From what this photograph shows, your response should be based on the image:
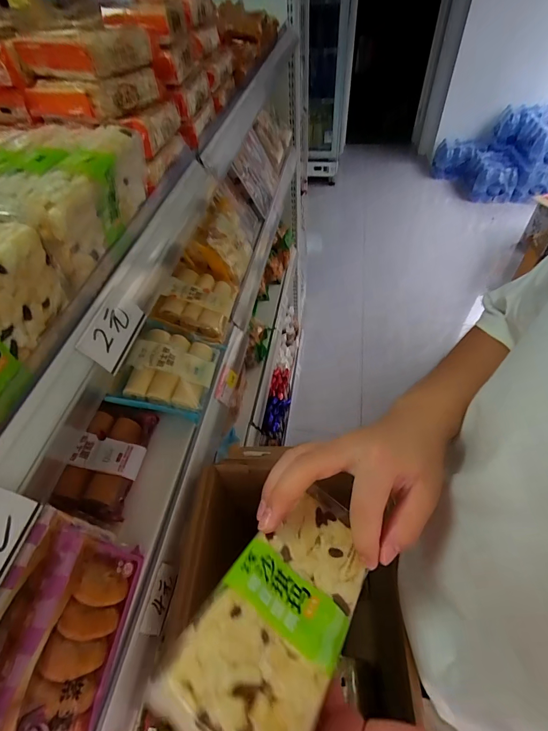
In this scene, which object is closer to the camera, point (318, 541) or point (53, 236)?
point (53, 236)

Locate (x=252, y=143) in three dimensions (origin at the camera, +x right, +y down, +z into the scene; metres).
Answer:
(-0.051, -0.533, 0.851)

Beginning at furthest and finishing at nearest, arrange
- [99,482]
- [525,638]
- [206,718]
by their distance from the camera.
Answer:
[99,482] → [525,638] → [206,718]

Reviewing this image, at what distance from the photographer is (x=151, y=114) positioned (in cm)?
35.1

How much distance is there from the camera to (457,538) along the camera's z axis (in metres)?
0.28

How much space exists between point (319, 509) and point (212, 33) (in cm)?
60.1

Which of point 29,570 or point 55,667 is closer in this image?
point 55,667

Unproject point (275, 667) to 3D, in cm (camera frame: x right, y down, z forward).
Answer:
(0.1, 16.5, 19.3)

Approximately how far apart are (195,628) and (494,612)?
190mm

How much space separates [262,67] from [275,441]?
43.65 inches

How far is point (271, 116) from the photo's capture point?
3.156 feet

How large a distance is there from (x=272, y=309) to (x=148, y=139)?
37.18 inches

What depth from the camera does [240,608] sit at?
0.675 feet

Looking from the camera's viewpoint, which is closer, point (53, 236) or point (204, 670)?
point (204, 670)

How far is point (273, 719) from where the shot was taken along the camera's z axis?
17.7cm

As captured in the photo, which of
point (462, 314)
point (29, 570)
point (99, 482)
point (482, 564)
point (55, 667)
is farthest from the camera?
point (462, 314)

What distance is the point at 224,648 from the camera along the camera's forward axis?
189 mm

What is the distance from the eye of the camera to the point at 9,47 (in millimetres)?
295

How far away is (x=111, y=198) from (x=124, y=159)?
0.04 m

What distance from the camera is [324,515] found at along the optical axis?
0.901ft

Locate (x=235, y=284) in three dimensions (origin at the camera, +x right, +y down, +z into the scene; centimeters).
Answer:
(-7.6, -16.0, 70.5)

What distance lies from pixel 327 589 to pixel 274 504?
0.215 ft

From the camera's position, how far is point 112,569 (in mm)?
390
